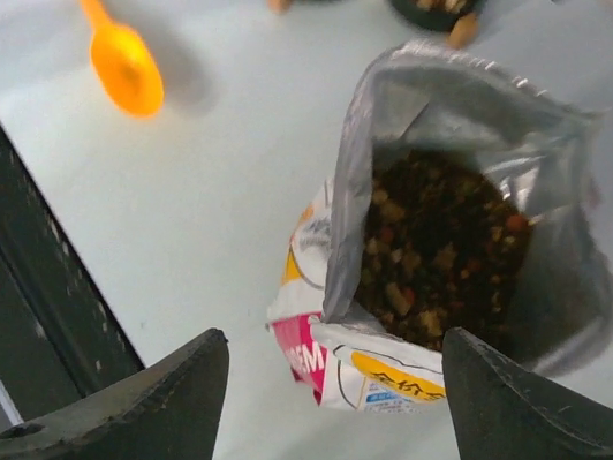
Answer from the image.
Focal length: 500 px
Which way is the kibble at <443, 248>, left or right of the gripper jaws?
Right.
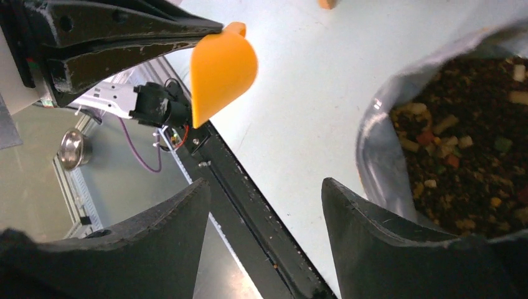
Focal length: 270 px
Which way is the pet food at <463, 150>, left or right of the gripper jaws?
Right.
